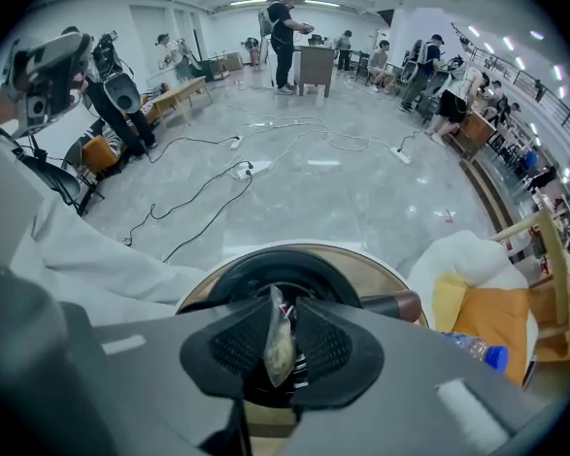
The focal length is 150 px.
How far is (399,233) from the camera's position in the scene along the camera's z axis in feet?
2.615

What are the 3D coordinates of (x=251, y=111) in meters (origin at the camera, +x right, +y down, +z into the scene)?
(-0.437, -1.506, 1.563)

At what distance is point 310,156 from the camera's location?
1100 mm

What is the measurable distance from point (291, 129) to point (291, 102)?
0.872 m

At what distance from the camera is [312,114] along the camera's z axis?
1488 millimetres

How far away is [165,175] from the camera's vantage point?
3.521ft

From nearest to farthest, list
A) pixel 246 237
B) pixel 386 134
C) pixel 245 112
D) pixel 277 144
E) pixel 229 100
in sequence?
pixel 246 237, pixel 277 144, pixel 386 134, pixel 245 112, pixel 229 100

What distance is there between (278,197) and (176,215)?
720 millimetres

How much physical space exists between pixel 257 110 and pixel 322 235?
1.825m

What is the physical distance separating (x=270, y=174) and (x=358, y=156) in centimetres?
78.2

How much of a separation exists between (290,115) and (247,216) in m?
1.403

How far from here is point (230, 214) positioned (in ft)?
2.861

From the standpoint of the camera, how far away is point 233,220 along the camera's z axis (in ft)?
2.800

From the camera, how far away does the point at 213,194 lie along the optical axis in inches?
37.32

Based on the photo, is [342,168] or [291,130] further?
[291,130]

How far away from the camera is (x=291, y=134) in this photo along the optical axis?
1.256 m

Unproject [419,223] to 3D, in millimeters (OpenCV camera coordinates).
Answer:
(947, -27, 826)

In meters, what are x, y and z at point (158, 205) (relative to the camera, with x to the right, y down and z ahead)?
(-0.981, -0.174, 0.927)

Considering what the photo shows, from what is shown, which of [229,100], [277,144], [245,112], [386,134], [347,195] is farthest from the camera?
[229,100]

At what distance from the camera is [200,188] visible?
0.975m

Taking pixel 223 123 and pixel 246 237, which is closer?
pixel 246 237

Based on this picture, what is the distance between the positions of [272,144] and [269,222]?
790 mm
